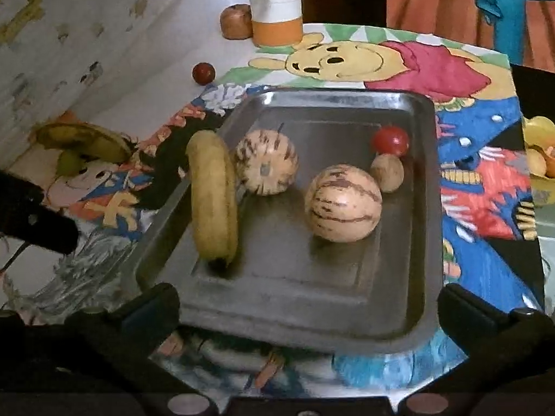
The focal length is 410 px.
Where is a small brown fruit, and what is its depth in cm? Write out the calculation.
Location: (387, 172)
Endpoints: (387, 154), (387, 193)
Size in pixels = 193 - 154 = 39 px
Real size ≈ 3.0 cm
Depth = focal length · real size / size in pixels = 410 · 3.0 / 39 = 31.5 cm
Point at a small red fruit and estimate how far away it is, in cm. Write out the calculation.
Location: (390, 141)
Endpoints: (372, 138), (409, 142)
Size in pixels = √((409 - 372)² + (142 - 138)²) = 37 px
Real size ≈ 3.2 cm
Depth = focal length · real size / size in pixels = 410 · 3.2 / 37 = 35.5 cm
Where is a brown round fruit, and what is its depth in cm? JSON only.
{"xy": [236, 21], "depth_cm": 63.2}
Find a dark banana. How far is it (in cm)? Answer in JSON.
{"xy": [84, 138], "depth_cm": 36.6}
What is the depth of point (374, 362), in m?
0.210
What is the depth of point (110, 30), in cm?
43.8
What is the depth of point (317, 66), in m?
0.545
